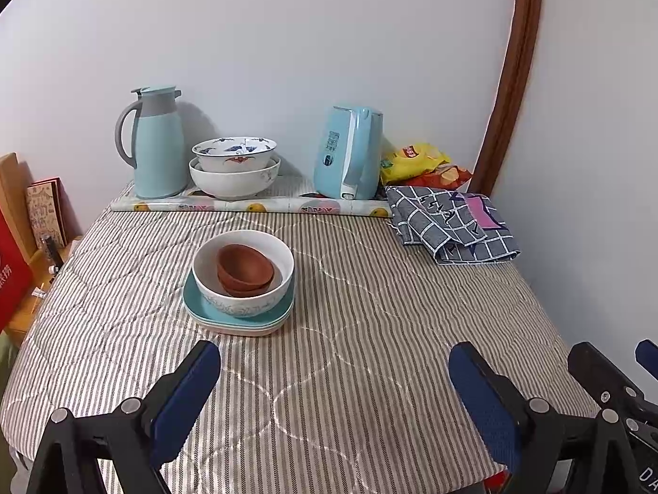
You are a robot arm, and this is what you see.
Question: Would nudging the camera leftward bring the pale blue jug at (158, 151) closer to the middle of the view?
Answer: Yes.

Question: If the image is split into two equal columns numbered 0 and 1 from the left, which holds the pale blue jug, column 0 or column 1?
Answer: Column 0.

